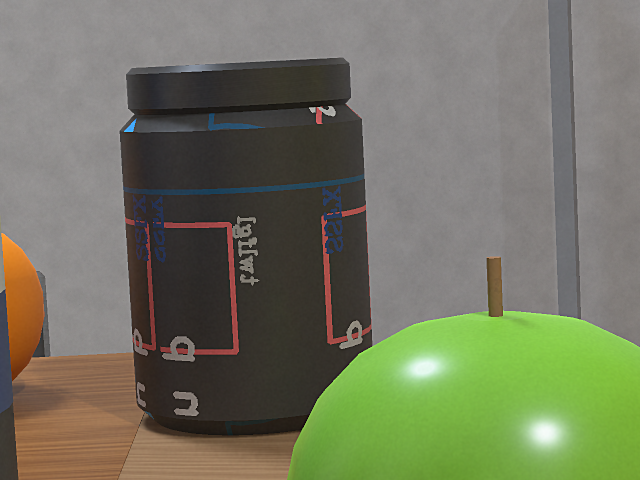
Can you tell me which is farther away, the point at (x=40, y=258) or the jar at pixel (x=244, y=241)?
The point at (x=40, y=258).
Distance from camera to the point at (x=598, y=290) minus distance to the point at (x=459, y=477): what is it, in centimetres?
About 394.9 cm.
I want the one farther from the camera, the point at (x=285, y=439) or the point at (x=618, y=448).
The point at (x=285, y=439).
Need depth of the point at (x=587, y=385) from the camera. [centimetres]
About 26.5 cm.
Camera distance of the point at (x=222, y=397), in centimetres?
About 51.4 cm.
Measure the straight-line distance from the point at (x=598, y=290) to the jar at pixel (x=244, y=241). [centimetres]
About 377.0 cm.
Checking: how far is the point at (x=587, y=385) from the point at (x=222, y=397), in centimetres?
About 26.1 cm.
